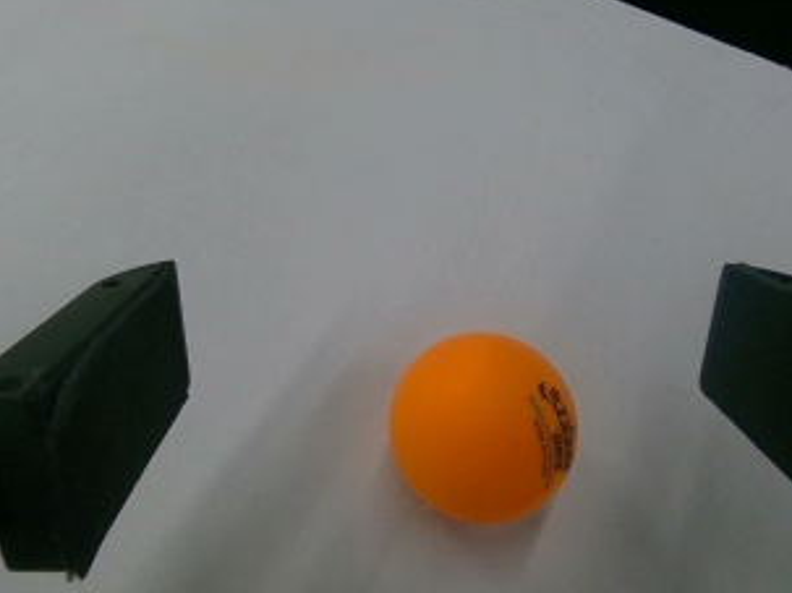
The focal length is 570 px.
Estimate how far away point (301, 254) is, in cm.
16.5
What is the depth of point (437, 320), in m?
0.16
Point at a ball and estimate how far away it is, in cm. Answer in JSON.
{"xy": [482, 429], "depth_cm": 10.7}
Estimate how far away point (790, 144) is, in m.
0.22
